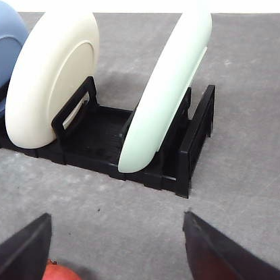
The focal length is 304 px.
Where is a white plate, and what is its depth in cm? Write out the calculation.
Location: (53, 79)
Endpoints: (16, 144), (83, 10)
Size in pixels = √((83 − 16)² + (144 − 10)²) = 150 px
Real size ≈ 17.3 cm
Distance = focal length × real size / size in pixels = 304 × 17.3 / 150 = 35.1 cm
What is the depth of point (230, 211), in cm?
33.7
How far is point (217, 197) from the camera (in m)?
0.352
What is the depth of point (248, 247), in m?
0.307
